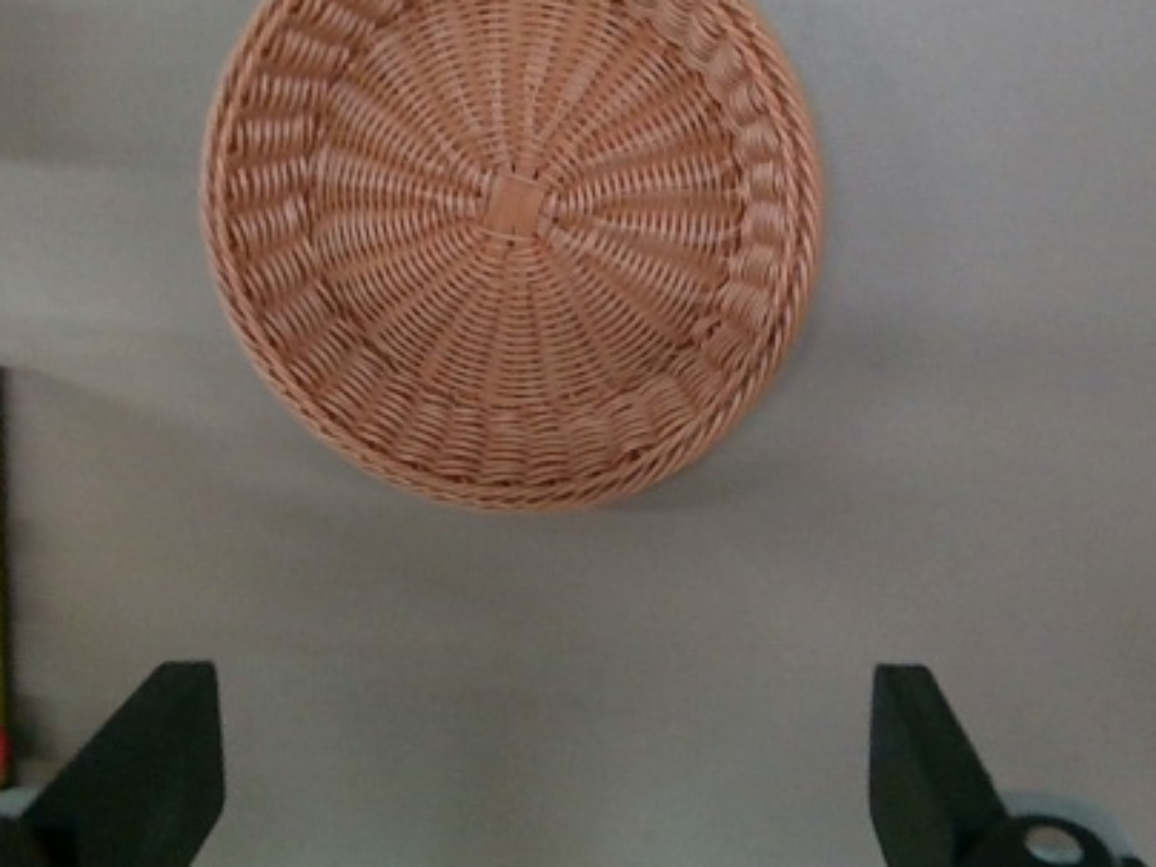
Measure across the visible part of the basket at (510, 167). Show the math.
Real size ≈ 29.0 cm
Edges: (204, 196), (819, 196)
Size in the image = 819 - 204 = 615 px
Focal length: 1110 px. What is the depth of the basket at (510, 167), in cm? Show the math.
Depth = focal length × real size / size in the image = 1110 × 29.0 / 615 = 52.3 cm
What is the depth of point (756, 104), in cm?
51.2
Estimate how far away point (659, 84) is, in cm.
54.1
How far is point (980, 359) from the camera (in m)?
0.572
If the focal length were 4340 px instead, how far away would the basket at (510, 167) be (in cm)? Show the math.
Depth = focal length × real size / size in the image = 4340 × 29.0 / 615 = 204.7 cm
